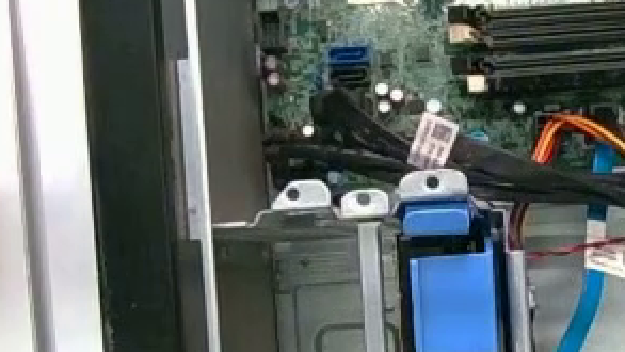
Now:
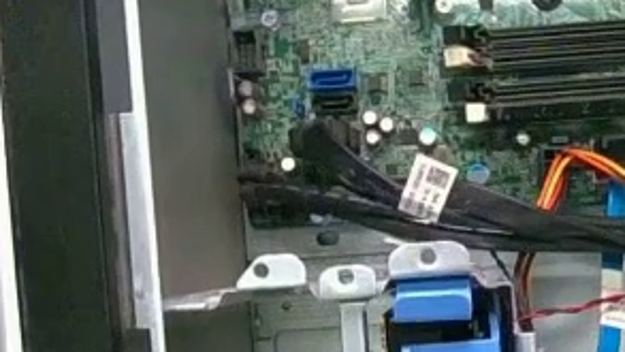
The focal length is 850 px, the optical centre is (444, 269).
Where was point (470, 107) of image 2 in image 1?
[471, 79]
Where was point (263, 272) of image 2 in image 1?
[294, 195]
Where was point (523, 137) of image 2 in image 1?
[519, 106]
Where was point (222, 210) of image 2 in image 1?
[249, 172]
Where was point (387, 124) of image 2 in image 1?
[397, 95]
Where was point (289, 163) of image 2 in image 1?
[309, 130]
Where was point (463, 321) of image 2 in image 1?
[462, 236]
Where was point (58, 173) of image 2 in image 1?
[128, 108]
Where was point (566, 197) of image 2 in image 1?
[557, 158]
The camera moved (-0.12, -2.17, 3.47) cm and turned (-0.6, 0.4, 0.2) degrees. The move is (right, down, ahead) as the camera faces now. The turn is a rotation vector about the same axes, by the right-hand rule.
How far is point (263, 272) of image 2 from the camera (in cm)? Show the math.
Same point in image 1: (294, 195)
Lens distortion: small
Corrected for the turn = (294, 195) rotated by (0.6, -0.4, -0.2) degrees = (287, 186)
Shift in y = 186 - 272 = -86 px
Pixels from centre = 186 - 269 = -83 px
Depth = (focal length × move down - pixels from centre × move ahead) / shift = (850 × (-2.17) - (-83) × 3.47) / (-86) = (-1844.5 - (-288.01)) / (-86) = -1556.49 / (-86) = 18.1 cm
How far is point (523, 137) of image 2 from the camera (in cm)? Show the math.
Same point in image 1: (519, 106)
Lens distortion: small
Corrected for the turn = (519, 106) rotated by (0.6, -0.4, -0.2) degrees = (513, 97)
Shift in y = 97 - 137 = -40 px
Pixels from centre = 97 - 269 = -172 px
Depth = (focal length × move down - pixels from centre × move ahead) / shift = (850 × (-2.17) - (-172) × 3.47) / (-40) = (-1844.5 - (-596.84)) / (-40) = -1247.66 / (-40) = 31.2 cm
